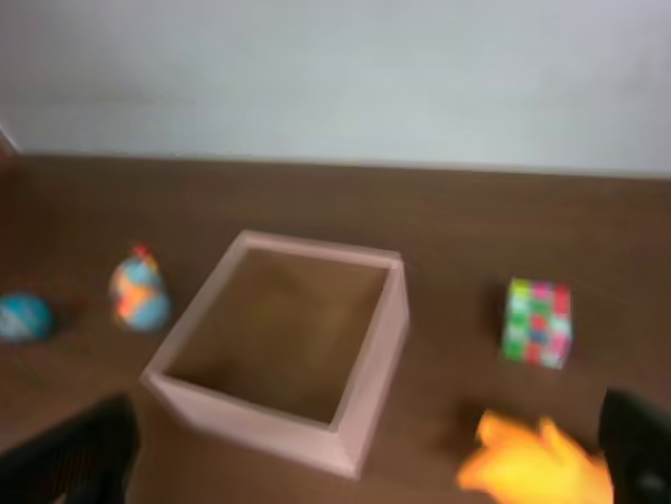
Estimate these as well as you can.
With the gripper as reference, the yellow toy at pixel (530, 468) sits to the right.
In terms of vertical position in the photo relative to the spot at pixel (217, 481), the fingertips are further up.
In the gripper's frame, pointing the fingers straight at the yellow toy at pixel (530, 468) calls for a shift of 13.1 cm to the right and 22.1 cm down.
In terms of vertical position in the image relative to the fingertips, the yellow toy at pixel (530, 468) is further down.
